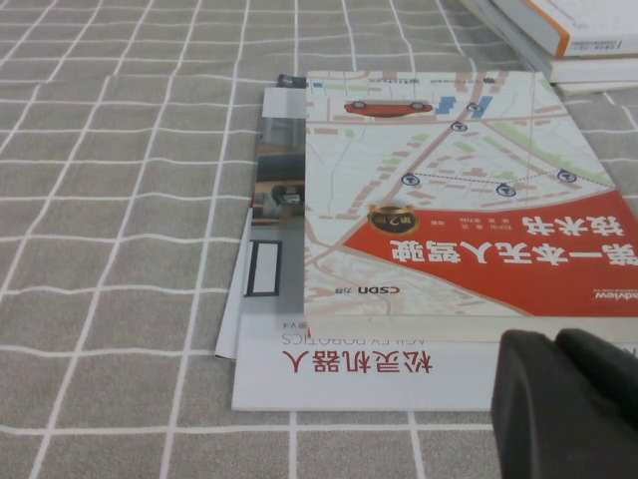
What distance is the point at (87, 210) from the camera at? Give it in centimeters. 37.1 cm
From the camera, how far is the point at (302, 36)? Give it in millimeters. 556 mm
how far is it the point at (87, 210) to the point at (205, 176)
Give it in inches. 3.0 in
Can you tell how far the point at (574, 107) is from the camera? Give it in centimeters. 44.5 cm
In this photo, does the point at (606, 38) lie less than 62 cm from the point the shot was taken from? Yes
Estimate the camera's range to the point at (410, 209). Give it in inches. 12.9 in
